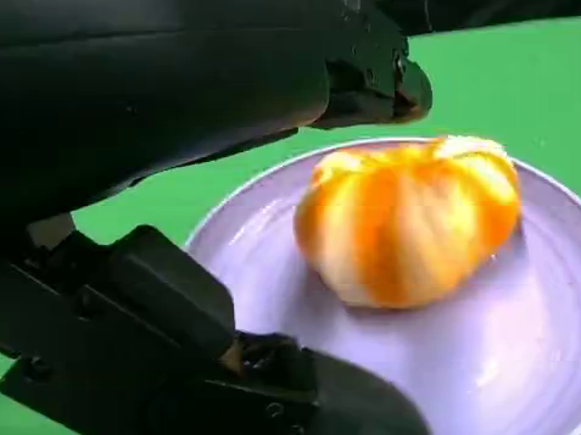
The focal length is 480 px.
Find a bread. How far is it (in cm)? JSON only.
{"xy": [411, 216], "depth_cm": 19.2}
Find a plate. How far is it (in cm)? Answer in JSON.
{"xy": [551, 368], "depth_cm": 18.8}
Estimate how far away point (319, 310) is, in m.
0.225
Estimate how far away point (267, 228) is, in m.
0.262
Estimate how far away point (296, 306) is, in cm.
22.8
